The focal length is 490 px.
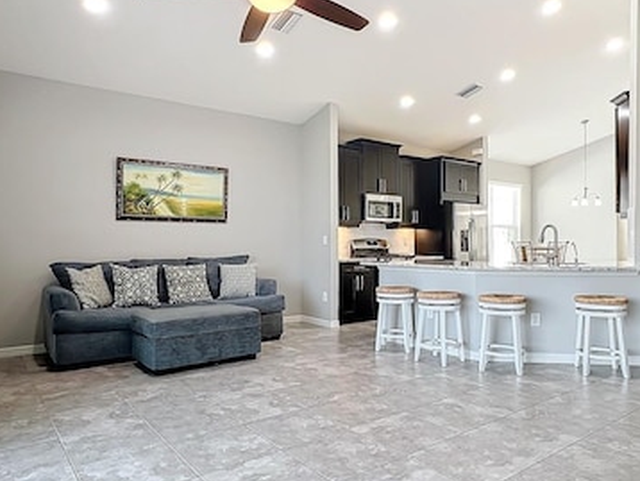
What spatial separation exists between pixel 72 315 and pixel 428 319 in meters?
3.45

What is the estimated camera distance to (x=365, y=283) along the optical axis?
7079mm

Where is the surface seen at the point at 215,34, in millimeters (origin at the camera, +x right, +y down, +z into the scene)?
(-1030, -2040, 4899)

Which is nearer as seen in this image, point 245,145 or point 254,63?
point 254,63

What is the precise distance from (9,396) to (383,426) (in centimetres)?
281

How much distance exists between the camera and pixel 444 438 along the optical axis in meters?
2.70

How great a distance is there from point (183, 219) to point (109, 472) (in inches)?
164

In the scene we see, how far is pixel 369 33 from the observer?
5.03 metres

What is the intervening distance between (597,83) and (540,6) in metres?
2.76

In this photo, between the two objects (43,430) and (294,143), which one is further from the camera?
(294,143)

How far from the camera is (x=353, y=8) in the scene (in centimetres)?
454

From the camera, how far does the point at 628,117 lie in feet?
15.6

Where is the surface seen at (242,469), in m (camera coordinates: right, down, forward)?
(-0.38, 1.13, 2.38)

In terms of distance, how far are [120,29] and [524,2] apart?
3.86 m

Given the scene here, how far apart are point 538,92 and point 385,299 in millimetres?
4152

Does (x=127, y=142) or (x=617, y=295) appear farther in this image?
(x=127, y=142)

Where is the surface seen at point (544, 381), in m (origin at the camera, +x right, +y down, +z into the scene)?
(1.81, 1.14, 3.83)

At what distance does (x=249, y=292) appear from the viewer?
19.9 feet

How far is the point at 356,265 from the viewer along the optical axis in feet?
22.7

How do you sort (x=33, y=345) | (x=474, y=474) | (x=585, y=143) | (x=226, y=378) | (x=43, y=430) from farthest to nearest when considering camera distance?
(x=585, y=143) > (x=33, y=345) > (x=226, y=378) > (x=43, y=430) > (x=474, y=474)

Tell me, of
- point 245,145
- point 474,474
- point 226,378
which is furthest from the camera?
point 245,145

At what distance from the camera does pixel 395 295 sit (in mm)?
4827

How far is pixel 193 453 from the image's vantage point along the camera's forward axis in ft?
8.48
